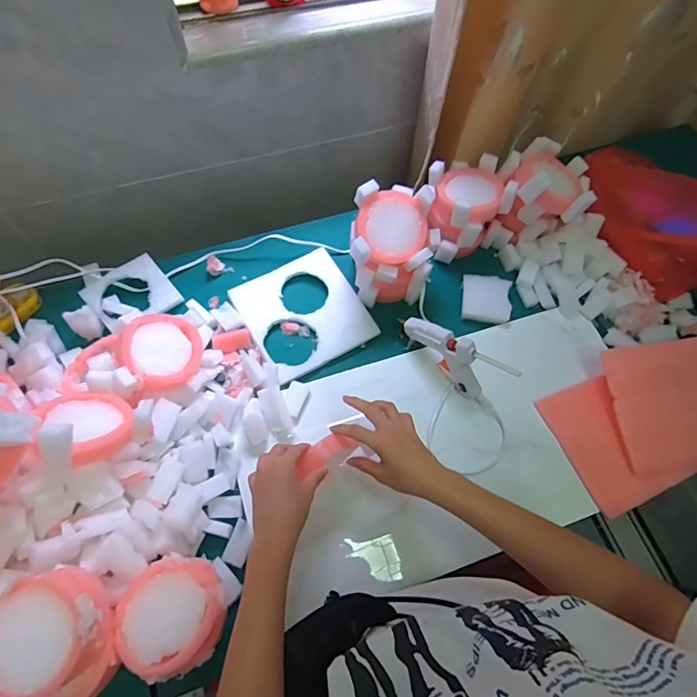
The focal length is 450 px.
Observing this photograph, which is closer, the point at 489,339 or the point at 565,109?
the point at 489,339

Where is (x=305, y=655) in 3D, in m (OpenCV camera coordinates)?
(-0.041, 0.291, 0.429)

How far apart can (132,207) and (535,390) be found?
80.0 cm

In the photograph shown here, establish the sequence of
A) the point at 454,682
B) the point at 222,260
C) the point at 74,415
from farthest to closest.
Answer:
the point at 222,260 → the point at 74,415 → the point at 454,682

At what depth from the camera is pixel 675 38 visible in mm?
725

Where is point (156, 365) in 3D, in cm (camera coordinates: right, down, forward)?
(-24.2, 2.1, 57.1)

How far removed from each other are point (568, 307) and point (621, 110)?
0.45 metres

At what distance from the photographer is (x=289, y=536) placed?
1.373 ft

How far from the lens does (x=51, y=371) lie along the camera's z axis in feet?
2.04

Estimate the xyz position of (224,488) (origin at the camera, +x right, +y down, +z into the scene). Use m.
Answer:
(-0.159, 0.179, 0.578)

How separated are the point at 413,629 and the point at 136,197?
0.85 metres

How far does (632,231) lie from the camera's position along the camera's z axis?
717 millimetres

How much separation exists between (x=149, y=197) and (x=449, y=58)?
593mm

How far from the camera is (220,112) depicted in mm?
694

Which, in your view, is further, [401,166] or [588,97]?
[401,166]

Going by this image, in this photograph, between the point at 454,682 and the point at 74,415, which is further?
the point at 74,415

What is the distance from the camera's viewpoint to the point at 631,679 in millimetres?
262

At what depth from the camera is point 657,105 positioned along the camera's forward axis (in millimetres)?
897

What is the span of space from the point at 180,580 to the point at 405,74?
80.1cm

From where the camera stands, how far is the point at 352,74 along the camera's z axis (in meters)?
0.73

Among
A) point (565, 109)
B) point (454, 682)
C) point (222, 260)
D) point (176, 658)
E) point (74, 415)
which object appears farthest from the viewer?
point (565, 109)

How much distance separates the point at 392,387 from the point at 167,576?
0.37m

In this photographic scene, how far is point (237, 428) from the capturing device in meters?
0.63
